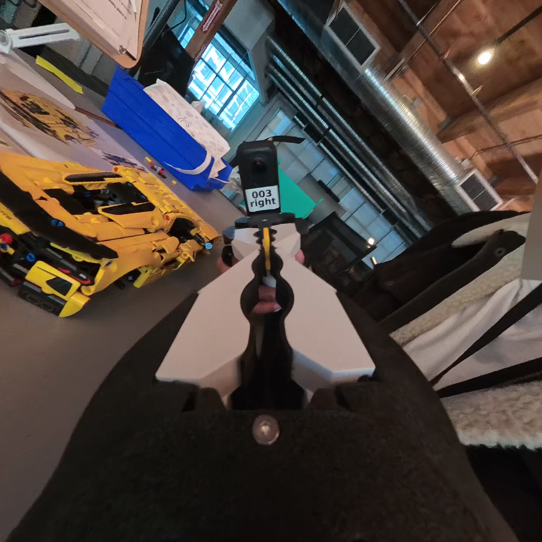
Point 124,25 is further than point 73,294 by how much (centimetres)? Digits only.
24.5

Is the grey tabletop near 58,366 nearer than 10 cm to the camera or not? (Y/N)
N

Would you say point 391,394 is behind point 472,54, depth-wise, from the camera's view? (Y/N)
N

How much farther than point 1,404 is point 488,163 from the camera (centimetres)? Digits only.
349.6

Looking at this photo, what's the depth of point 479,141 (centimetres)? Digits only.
339.9

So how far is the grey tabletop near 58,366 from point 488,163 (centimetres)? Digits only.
527.0

